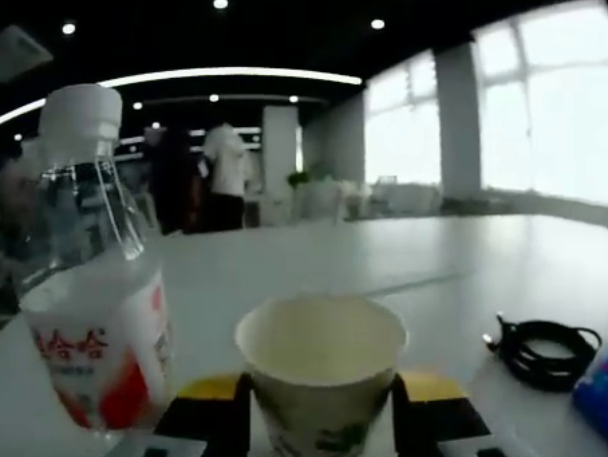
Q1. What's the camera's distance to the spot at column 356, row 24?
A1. 9.3 feet

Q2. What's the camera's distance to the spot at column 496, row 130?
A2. 6.8 feet

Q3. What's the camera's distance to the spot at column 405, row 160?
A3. 11.2 feet

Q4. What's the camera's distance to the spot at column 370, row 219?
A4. 9.1 feet

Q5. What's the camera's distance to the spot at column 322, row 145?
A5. 18.7 feet

